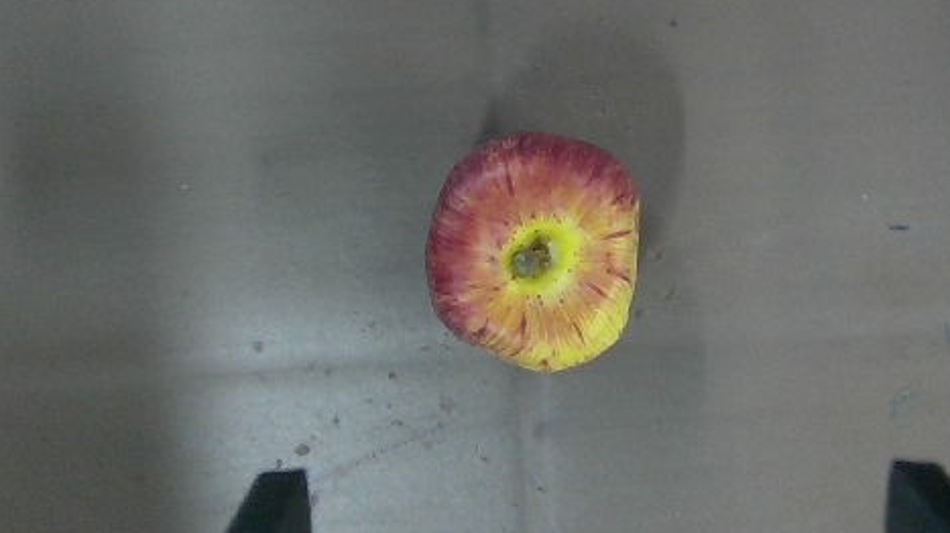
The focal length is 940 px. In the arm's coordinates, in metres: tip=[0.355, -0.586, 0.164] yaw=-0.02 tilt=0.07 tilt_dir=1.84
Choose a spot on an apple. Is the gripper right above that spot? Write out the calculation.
Apple: pixel (529, 259)
Going straight down, the gripper lands at: (577, 348)
Offset right in the image ≈ -0.012 m
Offset up in the image ≈ 0.024 m
Image right, in the arm's axes = (cos(yaw), sin(yaw)) = (cos(-0.02), sin(-0.02)) = (1.000, -0.020)
Image up, in the arm's axes = (-sin(yaw), cos(yaw)) = (0.020, 1.000)
Move = offset right × image right + offset up × image up = -0.012 × (1.000, -0.020) + 0.024 × (0.020, 1.000) = (-0.012, 0.024) m
Target = tip + move = (0.355, -0.586) + (-0.012, 0.024) = (0.343, -0.562) m
Length of the move = √((-0.012)² + 0.024²) = 0.027 m
Lined up (within 0.02 m)? 0.027 ≥ 0.02, so no
